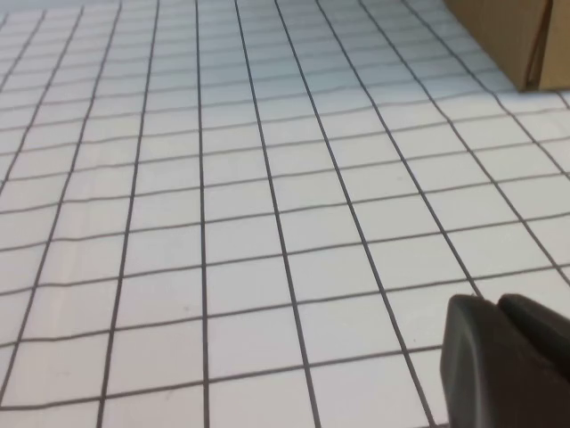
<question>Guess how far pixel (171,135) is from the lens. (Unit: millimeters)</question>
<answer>438 mm</answer>
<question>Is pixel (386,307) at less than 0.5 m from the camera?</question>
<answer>yes</answer>
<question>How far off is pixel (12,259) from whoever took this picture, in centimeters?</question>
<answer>33.8 cm</answer>
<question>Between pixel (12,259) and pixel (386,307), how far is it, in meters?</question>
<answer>0.229 m</answer>
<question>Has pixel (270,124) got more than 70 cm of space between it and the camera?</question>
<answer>no</answer>
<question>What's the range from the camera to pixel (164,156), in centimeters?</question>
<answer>41.4 cm</answer>
